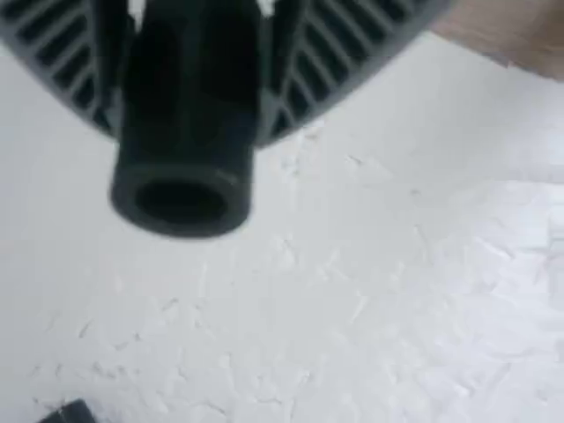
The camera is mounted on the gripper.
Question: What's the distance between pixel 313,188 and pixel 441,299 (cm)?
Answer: My estimate is 11.6 centimeters.

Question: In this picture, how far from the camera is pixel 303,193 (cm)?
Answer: Close to 25.9 centimeters.

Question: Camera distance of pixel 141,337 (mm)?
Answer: The depth is 267 millimeters.

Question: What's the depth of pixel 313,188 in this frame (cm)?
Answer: 25.9 centimeters from the camera.

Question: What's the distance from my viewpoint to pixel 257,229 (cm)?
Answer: I'd say 26.1 centimeters.

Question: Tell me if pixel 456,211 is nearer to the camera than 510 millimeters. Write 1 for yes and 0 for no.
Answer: 1

